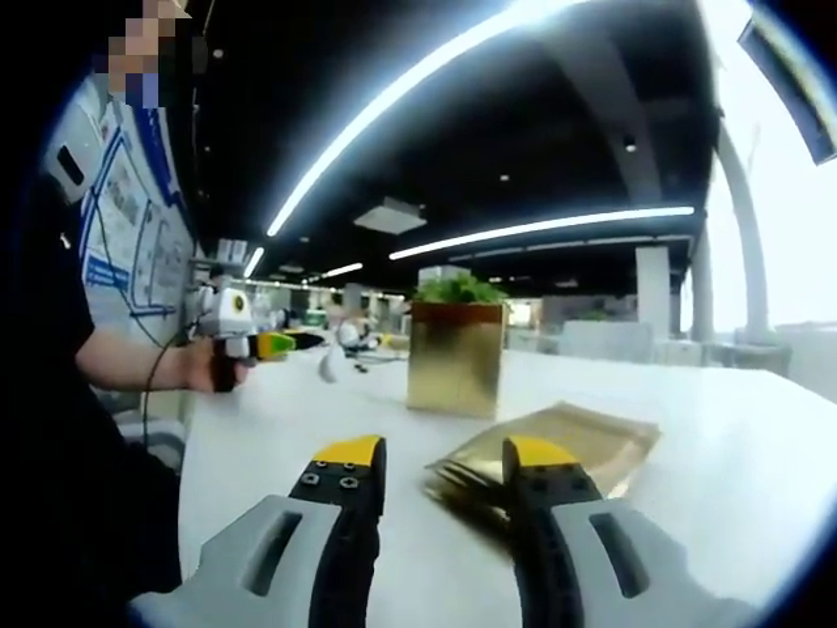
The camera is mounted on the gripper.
[request] If someone dragged the gold box seen at (454, 339) to the leafy plant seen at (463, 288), would that drag bring the object closer to the camera or farther from it?
[reply] farther
[request] Does the gold box seen at (454, 339) measure more than 0.2 m in width? Return a boolean.
[reply] False
